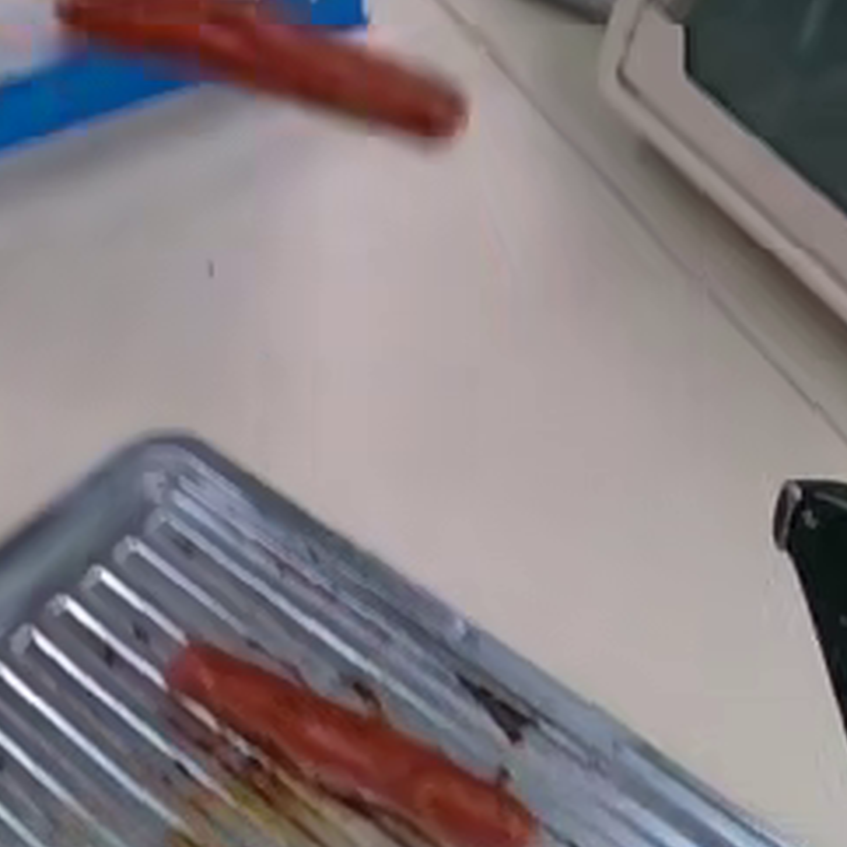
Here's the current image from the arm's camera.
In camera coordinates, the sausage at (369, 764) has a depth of 312 mm.
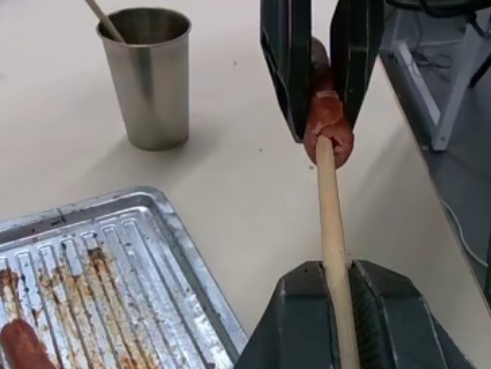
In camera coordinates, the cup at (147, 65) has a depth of 368 mm.
